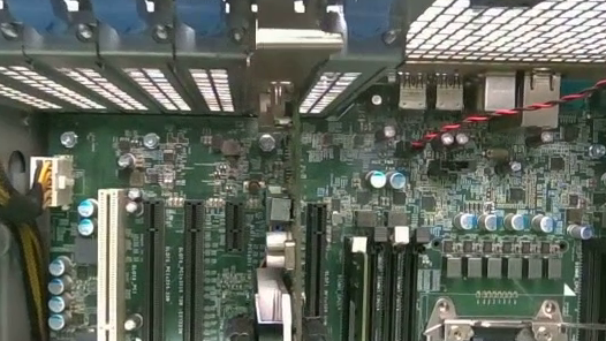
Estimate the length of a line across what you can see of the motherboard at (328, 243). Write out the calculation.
Actual span ≈ 27.5 cm
Endpoints: (51, 227), (583, 258)
Span in the image = √((583 − 51)² + (258 − 227)²) = 533 px
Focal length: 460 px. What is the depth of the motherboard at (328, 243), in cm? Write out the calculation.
Distance = focal length × actual span ÷ span in the image = 460 × 27.5 ÷ 533 = 23.7 cm
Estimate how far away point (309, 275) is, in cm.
22.8
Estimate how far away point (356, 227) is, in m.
0.230
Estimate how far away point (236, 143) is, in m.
0.228
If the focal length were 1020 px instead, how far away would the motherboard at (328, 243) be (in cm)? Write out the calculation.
Distance = focal length × actual span ÷ span in the image = 1020 × 27.5 ÷ 533 = 52.6 cm
